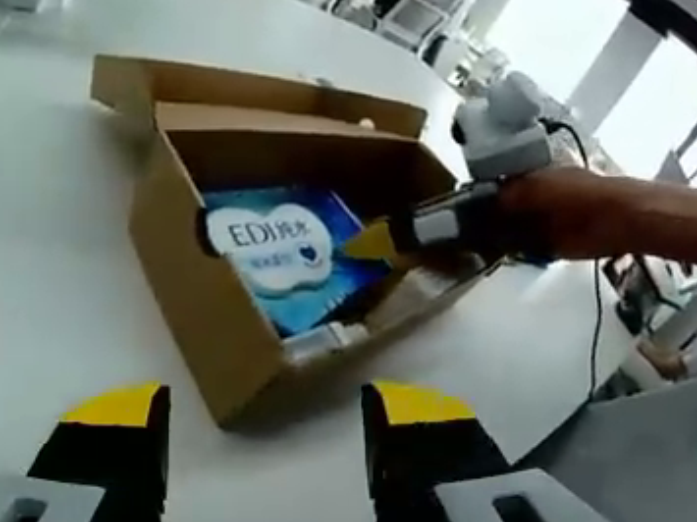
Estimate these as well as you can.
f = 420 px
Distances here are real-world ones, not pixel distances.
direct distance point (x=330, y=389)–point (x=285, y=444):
56 mm
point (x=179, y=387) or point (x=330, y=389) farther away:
Point (x=330, y=389)
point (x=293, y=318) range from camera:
273 mm
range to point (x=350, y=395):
288 mm
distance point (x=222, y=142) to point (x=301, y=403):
179 mm
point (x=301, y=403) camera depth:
261 mm
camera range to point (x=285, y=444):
236 mm
